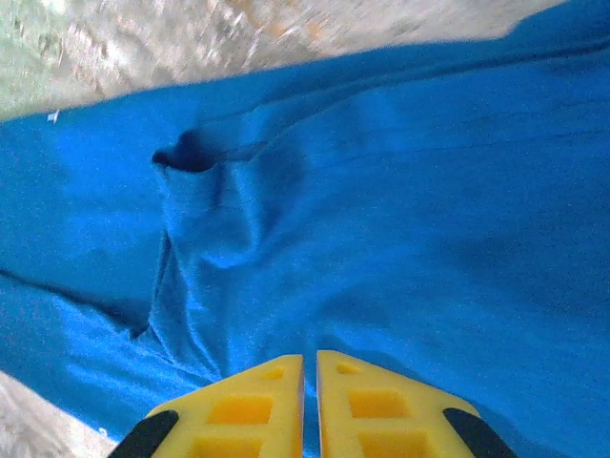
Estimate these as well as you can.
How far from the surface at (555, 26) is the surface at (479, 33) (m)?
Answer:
0.018 m.
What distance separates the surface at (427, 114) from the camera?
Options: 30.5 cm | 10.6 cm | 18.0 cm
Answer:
10.6 cm
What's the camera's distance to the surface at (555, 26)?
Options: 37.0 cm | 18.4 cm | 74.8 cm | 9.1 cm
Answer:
9.1 cm
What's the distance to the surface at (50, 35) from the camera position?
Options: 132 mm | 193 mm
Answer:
193 mm
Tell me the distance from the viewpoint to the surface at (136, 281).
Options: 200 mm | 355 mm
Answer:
200 mm
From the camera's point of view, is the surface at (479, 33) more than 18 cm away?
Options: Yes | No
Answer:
No
